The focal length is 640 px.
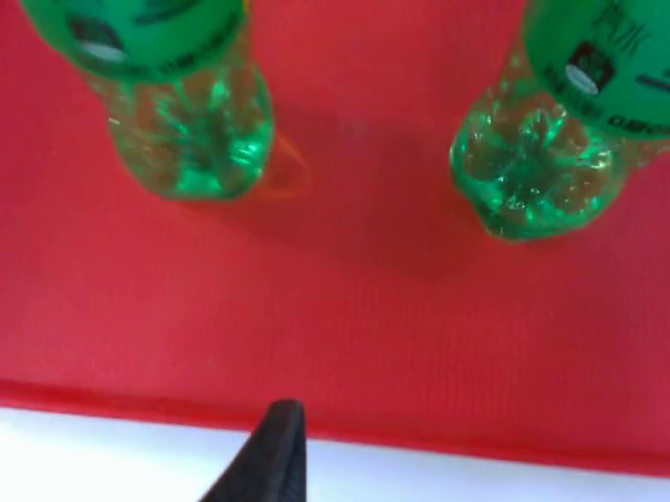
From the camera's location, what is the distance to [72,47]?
5.87 inches

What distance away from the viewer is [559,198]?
0.739 ft

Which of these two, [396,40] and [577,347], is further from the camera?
[396,40]

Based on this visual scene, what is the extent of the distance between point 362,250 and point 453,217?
4.1 cm

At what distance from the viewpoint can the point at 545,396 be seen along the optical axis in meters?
0.247

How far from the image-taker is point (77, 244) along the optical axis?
258 mm

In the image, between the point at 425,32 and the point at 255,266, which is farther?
the point at 425,32

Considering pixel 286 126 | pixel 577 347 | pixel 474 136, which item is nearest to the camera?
pixel 474 136

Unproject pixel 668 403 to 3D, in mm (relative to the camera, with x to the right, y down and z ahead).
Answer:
(129, 52, 249)

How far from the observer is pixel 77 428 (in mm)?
244

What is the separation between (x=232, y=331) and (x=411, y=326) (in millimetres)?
71

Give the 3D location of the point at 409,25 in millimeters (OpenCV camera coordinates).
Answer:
(35, -111, 292)

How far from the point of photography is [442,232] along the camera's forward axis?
26.5 cm

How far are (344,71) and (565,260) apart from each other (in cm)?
12.6

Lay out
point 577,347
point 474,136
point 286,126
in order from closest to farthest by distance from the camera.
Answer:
point 474,136 → point 577,347 → point 286,126

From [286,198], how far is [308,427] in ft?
0.308

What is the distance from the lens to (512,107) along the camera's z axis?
0.202 meters

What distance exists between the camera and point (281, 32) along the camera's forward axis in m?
0.289

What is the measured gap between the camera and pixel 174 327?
0.250 m

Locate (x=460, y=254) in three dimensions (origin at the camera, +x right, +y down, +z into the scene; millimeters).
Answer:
(52, -6, 263)

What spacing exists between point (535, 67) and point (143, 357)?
0.172m

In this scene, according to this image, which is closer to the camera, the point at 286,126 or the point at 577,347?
the point at 577,347

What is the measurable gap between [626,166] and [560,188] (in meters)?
0.023
